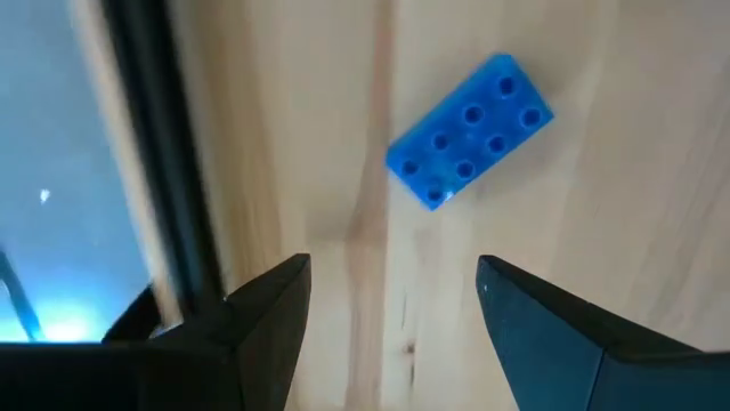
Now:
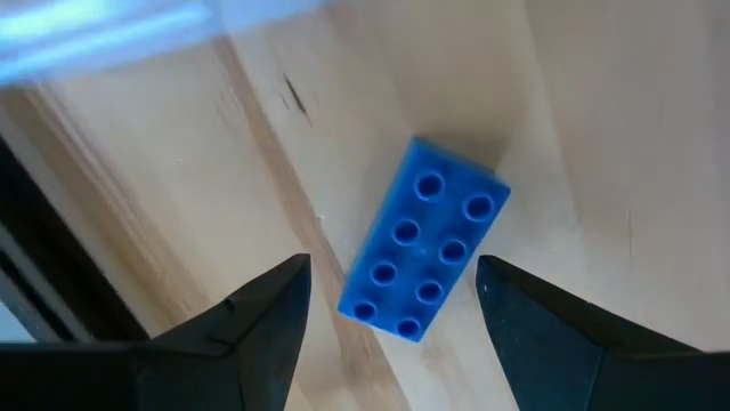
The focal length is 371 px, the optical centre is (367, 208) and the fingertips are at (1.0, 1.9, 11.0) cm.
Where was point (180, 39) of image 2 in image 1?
out of view
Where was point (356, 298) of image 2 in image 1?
[409, 155]
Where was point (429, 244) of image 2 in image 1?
[484, 131]
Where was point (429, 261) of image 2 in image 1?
[477, 145]
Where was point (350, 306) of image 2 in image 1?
[401, 160]
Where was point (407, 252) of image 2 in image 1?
[465, 132]
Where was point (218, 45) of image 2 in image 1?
out of view
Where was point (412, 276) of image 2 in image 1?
[458, 152]
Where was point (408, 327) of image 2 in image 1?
[435, 193]
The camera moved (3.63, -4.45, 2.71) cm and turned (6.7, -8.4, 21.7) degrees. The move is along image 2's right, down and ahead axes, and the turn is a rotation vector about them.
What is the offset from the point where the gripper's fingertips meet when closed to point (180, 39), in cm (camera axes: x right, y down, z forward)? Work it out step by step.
Same point in image 1: out of view, so can't triangulate
Depth by eye ≈ 11.9 cm
Right of the camera = (x - centre x) · depth / focal length = (180 - 367) · 11.9 / 371 = -6.0 cm
Down from the camera = (y - centre y) · depth / focal length = (39 - 208) · 11.9 / 371 = -5.4 cm
Offset = (right, down, depth) - fingertips = (-6.0, -5.4, 11.9) - (1.0, 1.9, 11.0) = (-7.0, -7.3, 0.9) cm
Between the fingers? no
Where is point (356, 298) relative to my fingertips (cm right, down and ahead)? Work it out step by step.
Same point in image 1: (409, 155)
Lens distortion: small
Corrected for the turn = (409, 155) rotated by (-6.7, 8.4, -21.7) degrees = (448, 175)
Shift in y = 175 - 298 = -123 px
Pixels from centre = 175 - 208 = -33 px
Depth = (focal length · move down - pixels from centre · move ahead) / shift = (371 · (-4.45) - (-33) · 2.71) / (-123) = (-1650.95 - (-89.43)) / (-123) = -1561.52 / (-123) = 12.7 cm
Right of the camera = (x - centre x) · depth / focal length = (356 - 367) · 12.7 / 371 = -0.4 cm
Down from the camera = (y - centre y) · depth / focal length = (298 - 208) · 12.7 / 371 = 3.1 cm
Offset = (right, down, depth) - fingertips = (-0.4, 3.1, 12.7) - (1.0, 1.9, 11.0) = (-1.4, 1.2, 1.7) cm
Between the fingers? maybe
